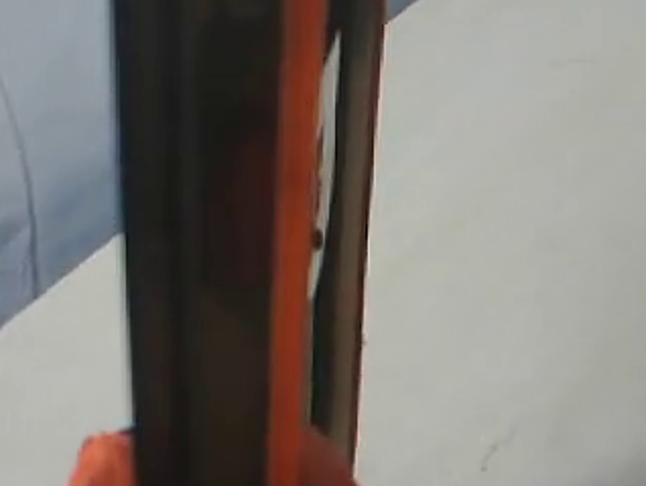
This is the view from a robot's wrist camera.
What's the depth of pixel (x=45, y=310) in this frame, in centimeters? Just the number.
58.8
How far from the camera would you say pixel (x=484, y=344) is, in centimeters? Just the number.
47.8
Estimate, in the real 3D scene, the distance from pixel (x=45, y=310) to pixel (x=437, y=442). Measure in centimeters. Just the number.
26.1
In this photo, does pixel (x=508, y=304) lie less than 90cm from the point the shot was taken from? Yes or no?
yes
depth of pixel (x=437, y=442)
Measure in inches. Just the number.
17.7
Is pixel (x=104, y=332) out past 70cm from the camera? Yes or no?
no
